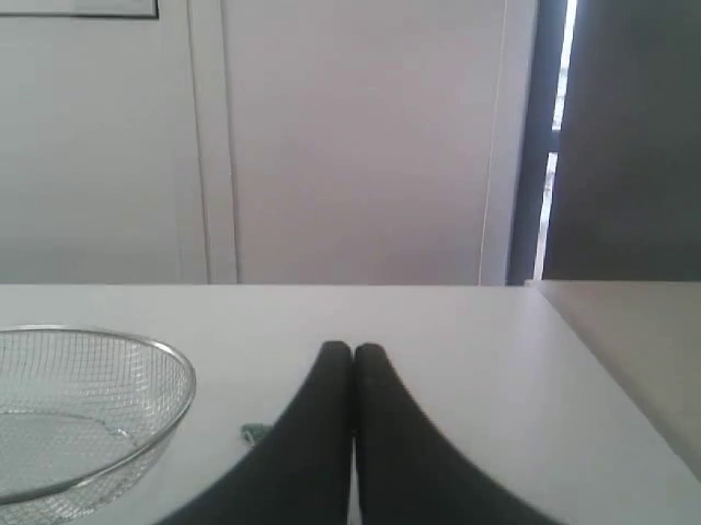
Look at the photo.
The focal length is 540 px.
wrist-cam gripper alignment to the basket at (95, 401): 218 millimeters left; 228 millimeters down
forward reach from the gripper tips to the basket: 297 millimeters
